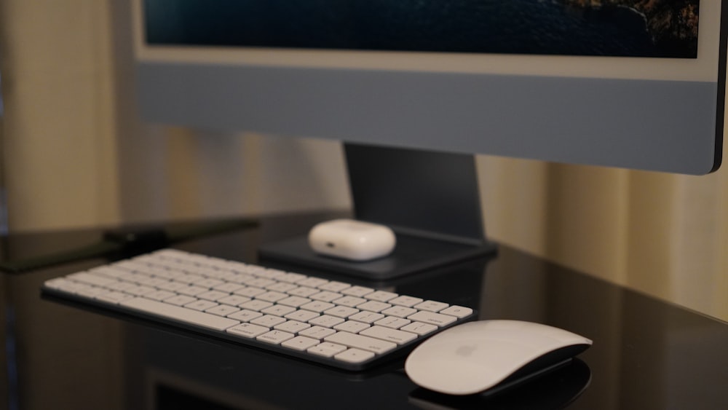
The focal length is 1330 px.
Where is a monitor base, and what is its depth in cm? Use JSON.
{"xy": [386, 265], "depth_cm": 90.7}
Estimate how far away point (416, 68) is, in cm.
87.9
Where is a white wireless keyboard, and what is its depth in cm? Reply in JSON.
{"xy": [263, 307], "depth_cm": 77.8}
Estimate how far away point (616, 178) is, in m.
1.115
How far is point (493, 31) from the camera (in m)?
0.831
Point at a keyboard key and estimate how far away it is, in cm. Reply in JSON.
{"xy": [361, 342], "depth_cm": 71.5}
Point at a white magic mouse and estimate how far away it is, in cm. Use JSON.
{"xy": [489, 354], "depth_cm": 66.2}
